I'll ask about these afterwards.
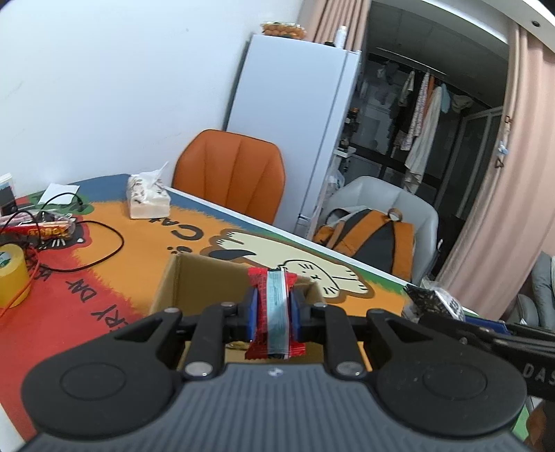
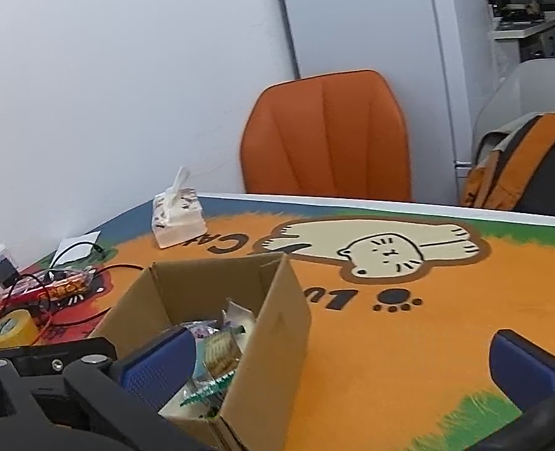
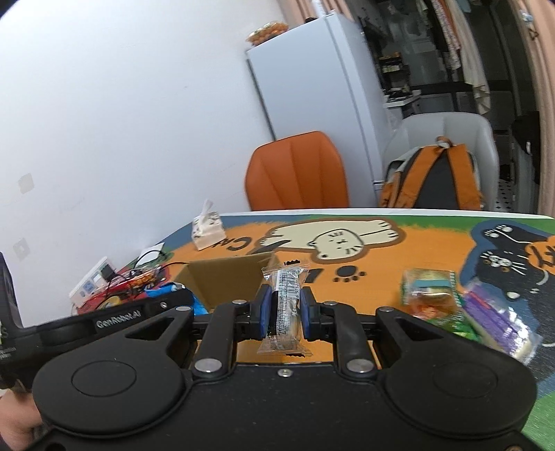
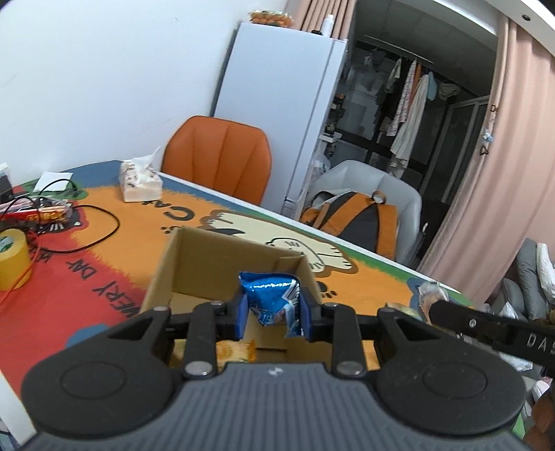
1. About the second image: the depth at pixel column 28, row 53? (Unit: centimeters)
83
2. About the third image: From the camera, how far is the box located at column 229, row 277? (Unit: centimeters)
38
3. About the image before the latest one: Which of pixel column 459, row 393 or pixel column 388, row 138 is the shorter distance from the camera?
pixel column 459, row 393
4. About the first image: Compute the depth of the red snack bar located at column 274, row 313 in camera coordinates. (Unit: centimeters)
13
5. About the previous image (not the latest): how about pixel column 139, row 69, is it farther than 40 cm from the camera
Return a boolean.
true
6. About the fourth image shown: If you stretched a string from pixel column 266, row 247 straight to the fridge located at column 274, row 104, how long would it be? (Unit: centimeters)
101
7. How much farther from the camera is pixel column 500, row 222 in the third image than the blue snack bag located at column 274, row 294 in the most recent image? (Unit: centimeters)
24
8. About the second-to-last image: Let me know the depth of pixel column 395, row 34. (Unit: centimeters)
232
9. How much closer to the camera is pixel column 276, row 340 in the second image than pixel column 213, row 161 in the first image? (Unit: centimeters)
73
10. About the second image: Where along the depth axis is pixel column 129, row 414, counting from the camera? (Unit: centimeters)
7
